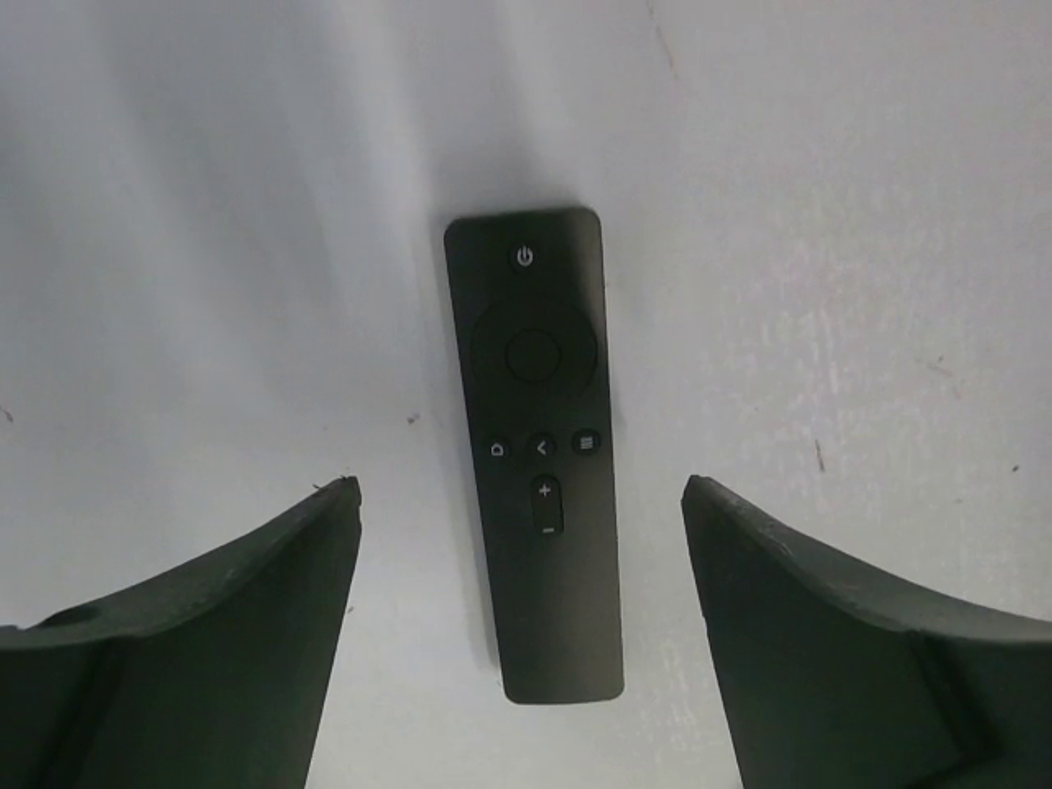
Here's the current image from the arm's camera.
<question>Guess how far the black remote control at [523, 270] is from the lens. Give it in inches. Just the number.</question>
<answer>6.0</answer>
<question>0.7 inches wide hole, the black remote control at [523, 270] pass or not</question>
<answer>No.</answer>
